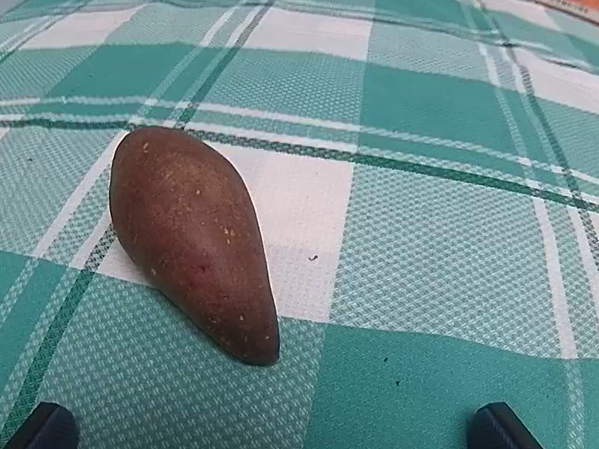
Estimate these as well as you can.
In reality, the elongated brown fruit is 1.4 inches wide.
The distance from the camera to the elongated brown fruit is 4.6 inches.
